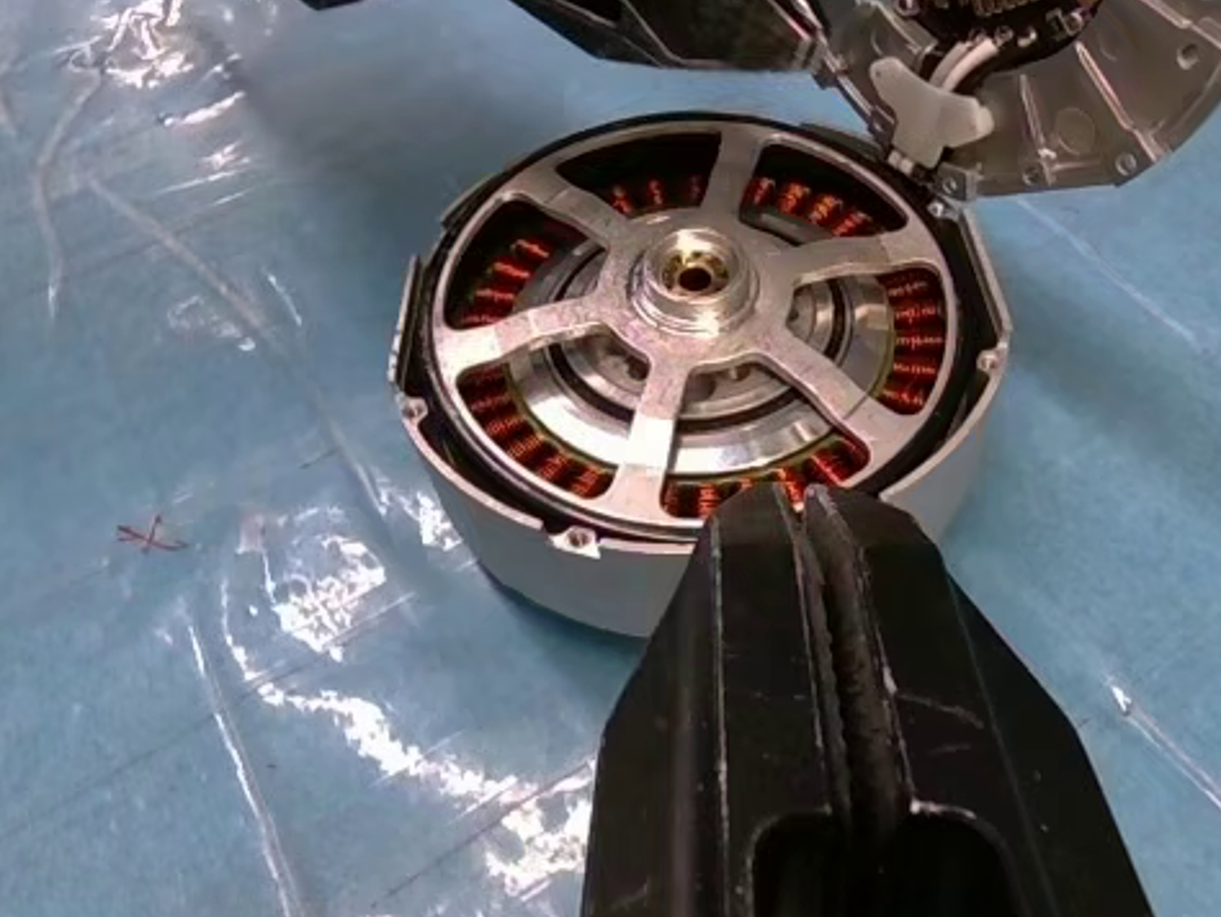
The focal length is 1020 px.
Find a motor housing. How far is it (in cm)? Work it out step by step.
Position in the image: (689, 382)
Edges: (420, 452), (984, 255)
Apparent size = √((984 - 420)² + (452 - 255)²) = 597 px
Real size ≈ 8.7 cm
Depth = focal length × real size / apparent size = 1020 × 8.7 / 597 = 14.9 cm
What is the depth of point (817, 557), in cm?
8.1
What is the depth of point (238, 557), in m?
0.185
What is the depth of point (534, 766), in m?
0.158
